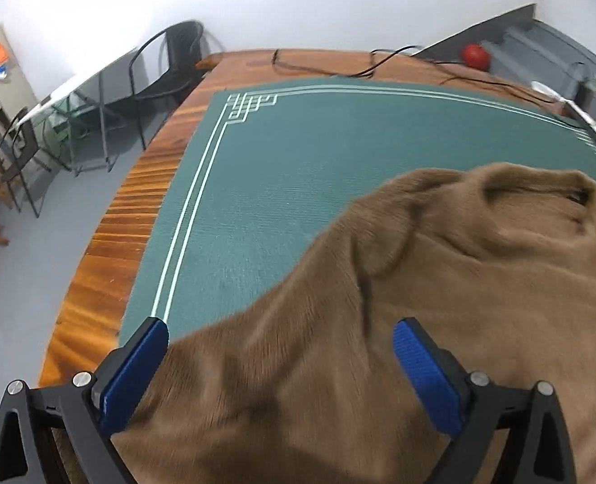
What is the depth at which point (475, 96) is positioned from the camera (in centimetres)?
33.0

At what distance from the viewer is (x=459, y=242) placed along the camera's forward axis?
16.6 cm

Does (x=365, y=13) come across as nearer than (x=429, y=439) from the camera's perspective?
No

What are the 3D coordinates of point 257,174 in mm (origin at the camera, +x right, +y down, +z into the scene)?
(-37, -62, 249)

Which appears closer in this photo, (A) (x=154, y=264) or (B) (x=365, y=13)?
(A) (x=154, y=264)

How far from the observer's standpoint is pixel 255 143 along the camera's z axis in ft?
0.910

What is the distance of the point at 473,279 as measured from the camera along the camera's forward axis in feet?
0.502

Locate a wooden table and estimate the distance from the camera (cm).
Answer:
(114,240), 22.6 cm

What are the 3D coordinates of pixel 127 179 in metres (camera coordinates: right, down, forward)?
(-0.200, -0.074, 0.276)

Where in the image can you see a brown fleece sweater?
(488, 294)

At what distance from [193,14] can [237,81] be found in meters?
1.574

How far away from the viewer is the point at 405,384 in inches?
4.76

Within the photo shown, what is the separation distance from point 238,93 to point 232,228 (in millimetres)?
251

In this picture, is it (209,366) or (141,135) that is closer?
(209,366)

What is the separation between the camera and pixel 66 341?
16.7 centimetres

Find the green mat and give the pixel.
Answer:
(285, 150)

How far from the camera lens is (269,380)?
0.124 m

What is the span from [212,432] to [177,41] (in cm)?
200.4

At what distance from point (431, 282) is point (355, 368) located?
71mm

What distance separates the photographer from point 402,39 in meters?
1.336
